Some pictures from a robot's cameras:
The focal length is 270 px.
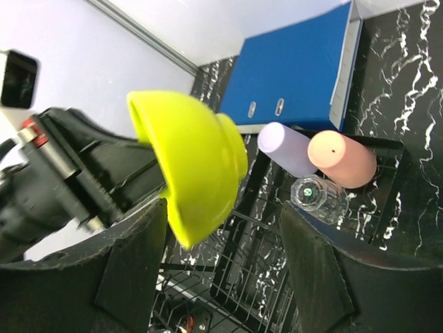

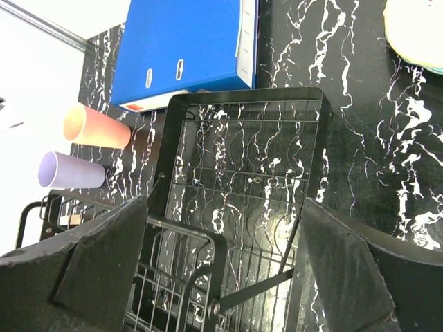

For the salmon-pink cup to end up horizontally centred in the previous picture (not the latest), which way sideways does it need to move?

Left

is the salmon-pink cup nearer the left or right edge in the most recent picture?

Left

